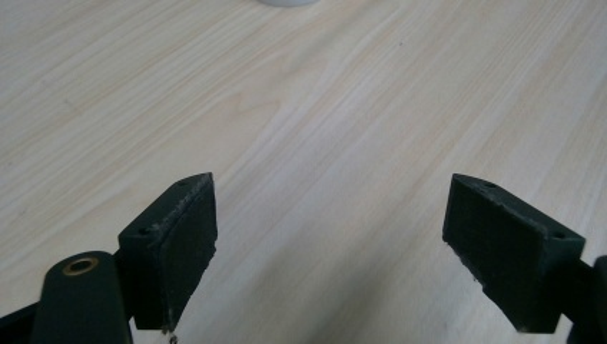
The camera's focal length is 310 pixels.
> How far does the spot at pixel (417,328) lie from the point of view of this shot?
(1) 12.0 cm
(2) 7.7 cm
(1) 12.0 cm
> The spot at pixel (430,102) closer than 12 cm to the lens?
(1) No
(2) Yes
(1) No
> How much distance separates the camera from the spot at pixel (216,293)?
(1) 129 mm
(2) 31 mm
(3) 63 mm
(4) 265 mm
(1) 129 mm
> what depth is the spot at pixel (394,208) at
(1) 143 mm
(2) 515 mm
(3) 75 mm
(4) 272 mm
(1) 143 mm
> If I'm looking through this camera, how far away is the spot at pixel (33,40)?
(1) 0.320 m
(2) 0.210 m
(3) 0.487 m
(2) 0.210 m
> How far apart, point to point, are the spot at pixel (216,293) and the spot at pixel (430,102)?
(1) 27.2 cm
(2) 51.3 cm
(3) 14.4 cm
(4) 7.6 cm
(3) 14.4 cm
